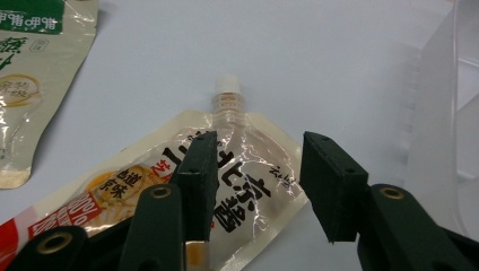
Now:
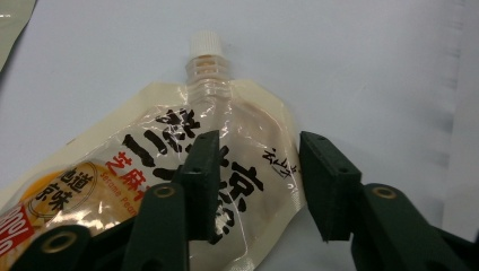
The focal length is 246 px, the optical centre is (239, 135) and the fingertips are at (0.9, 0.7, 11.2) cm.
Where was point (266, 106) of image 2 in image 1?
[272, 135]
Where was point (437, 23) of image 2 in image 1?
[400, 83]
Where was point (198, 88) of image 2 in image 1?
[220, 116]
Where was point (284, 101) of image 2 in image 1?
[286, 132]
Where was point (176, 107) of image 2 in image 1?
[203, 130]
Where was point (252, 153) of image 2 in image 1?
[261, 169]
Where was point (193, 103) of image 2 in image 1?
[216, 127]
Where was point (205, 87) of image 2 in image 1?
[226, 116]
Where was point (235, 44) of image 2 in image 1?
[249, 86]
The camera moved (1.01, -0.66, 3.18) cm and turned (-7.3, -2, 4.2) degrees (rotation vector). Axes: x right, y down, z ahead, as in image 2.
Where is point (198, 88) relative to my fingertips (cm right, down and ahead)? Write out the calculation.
Same point in image 1: (220, 116)
Lens distortion: small
Corrected for the turn = (220, 116) rotated by (7.3, 2, -4.2) degrees = (226, 85)
Disparity in x = 226 - 198 = 28 px
Pixels from centre = 226 - 239 = -13 px
Depth = (focal length * move right - pixels from centre * move ahead) / disparity = (246 * 1.01 - (-13) * 3.18) / 28 = (248.46 - (-41.34)) / 28 = 289.8 / 28 = 10.3 cm
Right of the camera = (x - centre x) * depth / focal length = (198 - 239) * 10.3 / 246 = -1.7 cm
Down from the camera = (y - centre y) * depth / focal length = (88 - 135) * 10.3 / 246 = -2.0 cm
Offset = (right, down, depth) - fingertips = (-1.7, -2.0, 10.3) - (0.9, 0.7, 11.2) = (-2.6, -2.7, -0.9) cm
Is that point where the fingertips would close? no
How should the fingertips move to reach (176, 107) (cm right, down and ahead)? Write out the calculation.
Same point in image 1: (203, 130)
Lens distortion: small
Corrected for the turn = (203, 130) rotated by (7.3, 2, -4.2) degrees = (210, 101)
Disparity in x = 210 - 176 = 34 px
Pixels from centre = 210 - 239 = -29 px
Depth = (focal length * move right - pixels from centre * move ahead) / disparity = (246 * 1.01 - (-29) * 3.18) / 34 = (248.46 - (-92.22)) / 34 = 340.68 / 34 = 10.0 cm
Right of the camera = (x - centre x) * depth / focal length = (176 - 239) * 10.0 / 246 = -2.6 cm
Down from the camera = (y - centre y) * depth / focal length = (107 - 135) * 10.0 / 246 = -1.1 cm
Offset = (right, down, depth) - fingertips = (-2.6, -1.1, 10.0) - (0.9, 0.7, 11.2) = (-3.5, -1.8, -1.2) cm
Is that point where the fingertips would close? no
